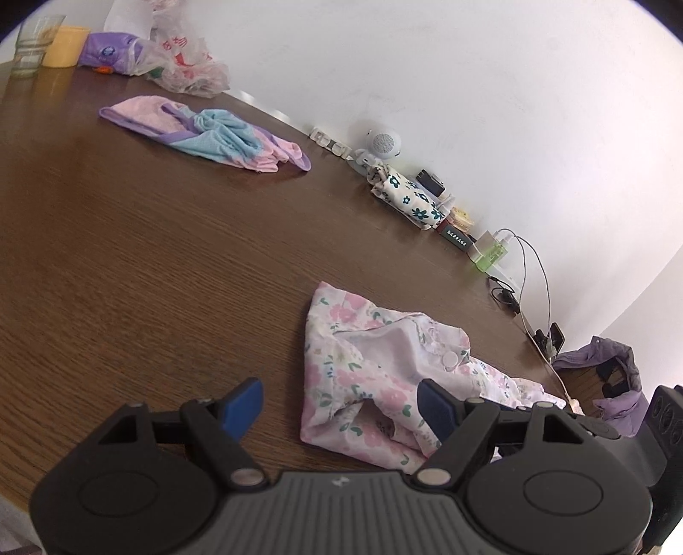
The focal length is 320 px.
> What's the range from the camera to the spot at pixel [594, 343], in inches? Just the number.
33.1
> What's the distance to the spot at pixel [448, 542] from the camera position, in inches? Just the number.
1.6
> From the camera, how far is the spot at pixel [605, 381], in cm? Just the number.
79.1
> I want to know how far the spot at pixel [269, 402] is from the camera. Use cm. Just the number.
16.9
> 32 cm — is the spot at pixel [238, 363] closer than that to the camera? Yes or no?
yes
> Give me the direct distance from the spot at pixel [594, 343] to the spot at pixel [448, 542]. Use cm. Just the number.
118.0
